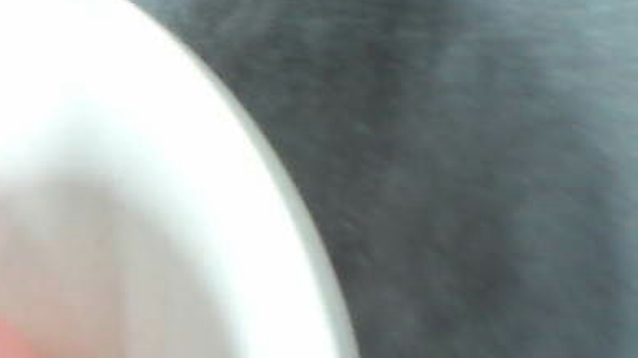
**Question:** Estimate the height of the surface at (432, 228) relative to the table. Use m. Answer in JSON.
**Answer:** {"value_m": 0.000}

